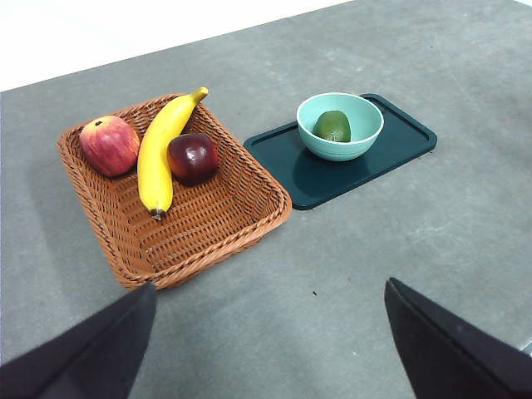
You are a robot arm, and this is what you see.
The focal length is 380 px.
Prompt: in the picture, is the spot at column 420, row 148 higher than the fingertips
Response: Yes.

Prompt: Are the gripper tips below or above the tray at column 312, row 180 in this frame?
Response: Below.

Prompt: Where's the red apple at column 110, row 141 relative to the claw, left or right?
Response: Left.

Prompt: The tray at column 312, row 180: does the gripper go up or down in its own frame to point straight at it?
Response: Down.

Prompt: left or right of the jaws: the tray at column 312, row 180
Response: Right.

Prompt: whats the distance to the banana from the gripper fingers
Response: Roughly 38.2 centimeters.

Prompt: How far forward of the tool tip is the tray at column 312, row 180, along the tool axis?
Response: Roughly 39.5 centimeters.

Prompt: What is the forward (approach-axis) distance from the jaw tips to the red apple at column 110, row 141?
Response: Roughly 36.3 centimeters.

